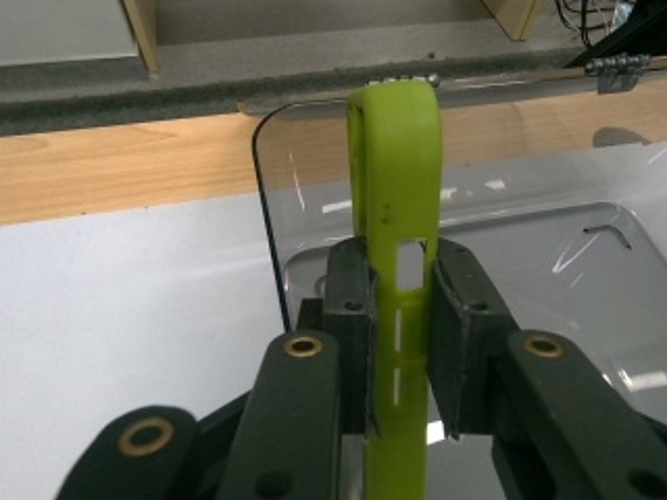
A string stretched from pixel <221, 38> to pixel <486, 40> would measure 34.6 inches.
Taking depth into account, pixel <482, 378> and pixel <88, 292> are 8.6 inches apart.
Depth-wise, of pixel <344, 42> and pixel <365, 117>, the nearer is pixel <365, 117>.
